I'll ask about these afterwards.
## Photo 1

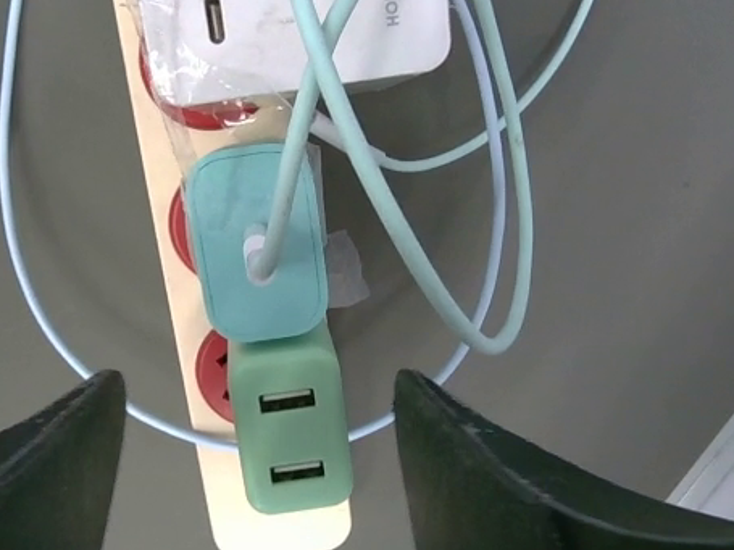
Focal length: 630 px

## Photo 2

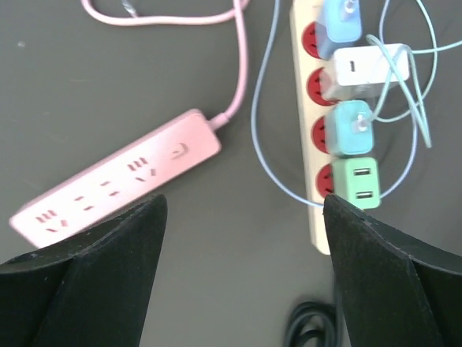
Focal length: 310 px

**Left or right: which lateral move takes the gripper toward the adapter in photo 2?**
right

